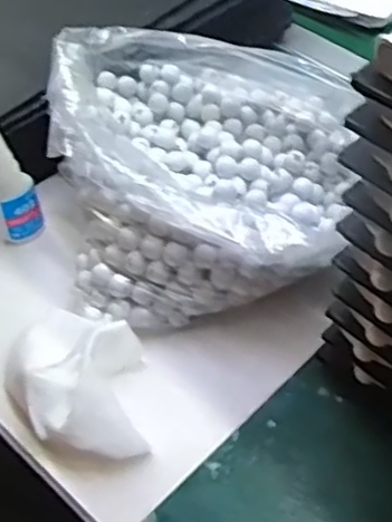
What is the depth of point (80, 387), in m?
0.454
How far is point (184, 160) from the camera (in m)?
0.485
